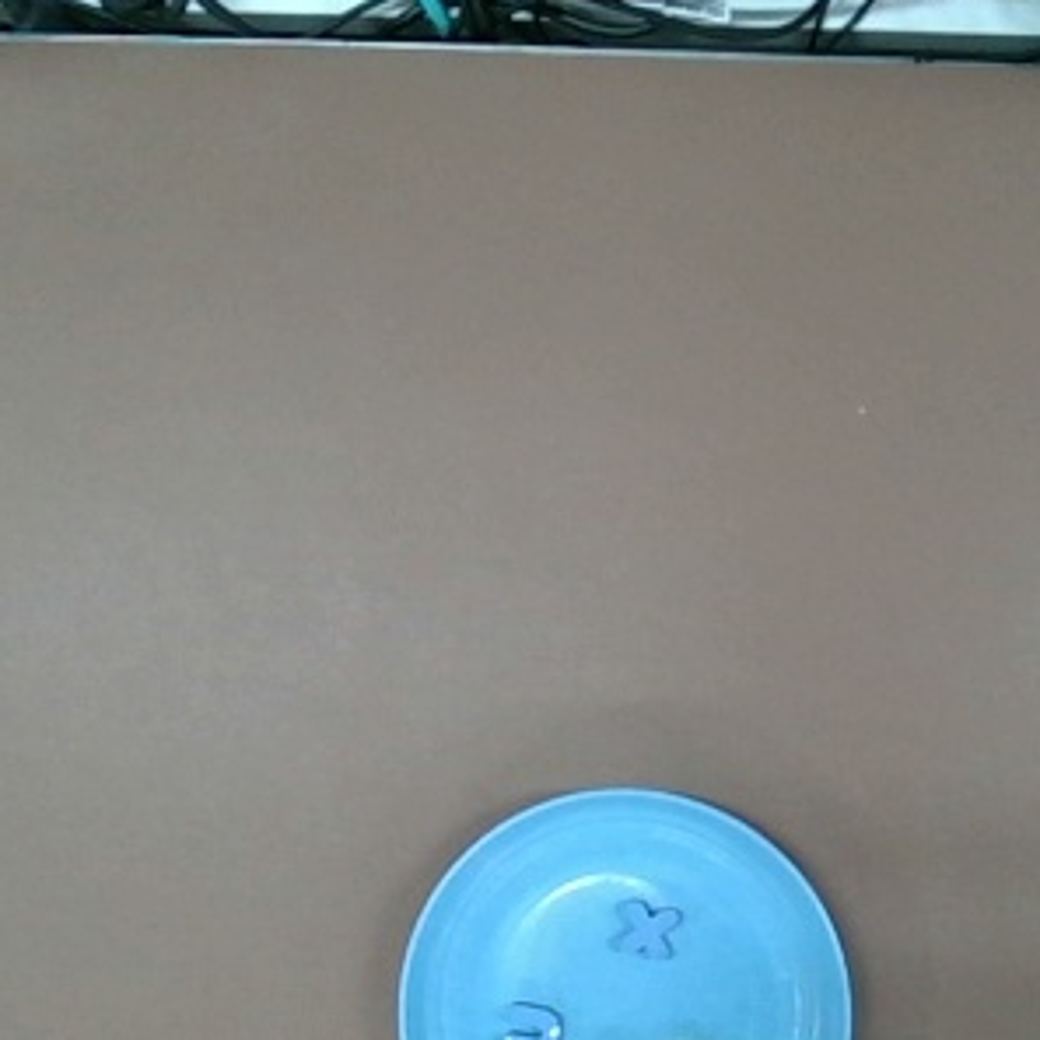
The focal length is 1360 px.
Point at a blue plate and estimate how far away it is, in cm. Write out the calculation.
Location: (733, 866)
Edges: (400, 1017), (852, 1017)
Apparent size = 852 - 400 = 452 px
Physical size ≈ 20.1 cm
Depth = focal length · physical size / apparent size = 1360 · 20.1 / 452 = 60.5 cm
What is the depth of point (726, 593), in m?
0.63
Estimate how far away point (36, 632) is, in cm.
64.4
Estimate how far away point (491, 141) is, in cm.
64.6
